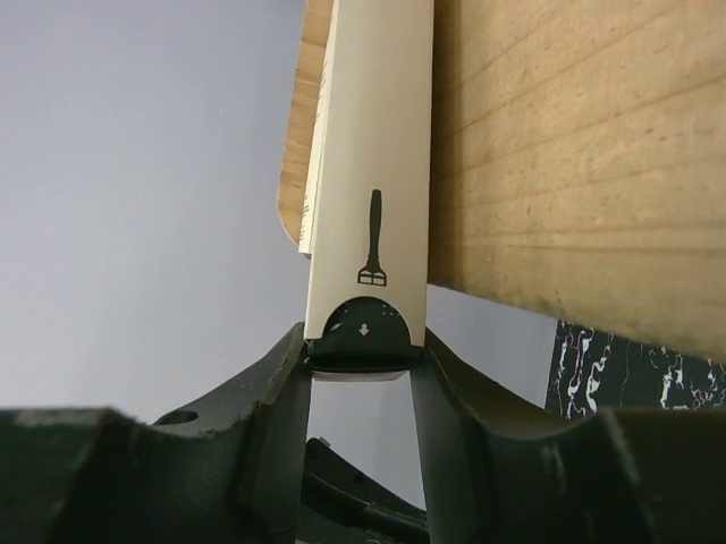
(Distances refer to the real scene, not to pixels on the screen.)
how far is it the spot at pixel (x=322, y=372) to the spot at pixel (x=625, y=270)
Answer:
around 8.0 centimetres
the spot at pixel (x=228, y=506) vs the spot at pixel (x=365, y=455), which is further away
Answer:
the spot at pixel (x=365, y=455)
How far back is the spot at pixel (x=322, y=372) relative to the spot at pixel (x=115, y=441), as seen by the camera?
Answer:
around 8.5 centimetres
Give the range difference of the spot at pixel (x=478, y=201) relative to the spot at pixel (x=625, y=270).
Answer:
around 5.2 centimetres
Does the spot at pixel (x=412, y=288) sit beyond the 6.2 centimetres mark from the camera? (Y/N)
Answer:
Y
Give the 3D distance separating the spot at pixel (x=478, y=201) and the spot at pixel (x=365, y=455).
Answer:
around 70.5 centimetres
